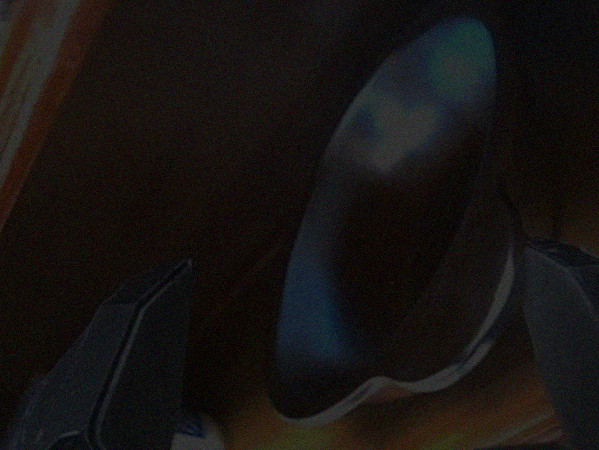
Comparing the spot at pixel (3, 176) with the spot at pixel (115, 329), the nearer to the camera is the spot at pixel (115, 329).
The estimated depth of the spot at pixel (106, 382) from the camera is 3.0 inches.
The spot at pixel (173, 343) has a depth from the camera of 3.9 inches.
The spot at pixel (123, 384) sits 3.1 inches from the camera.
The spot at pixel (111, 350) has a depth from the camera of 3.2 inches.
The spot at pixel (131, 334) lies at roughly 3.4 inches from the camera.
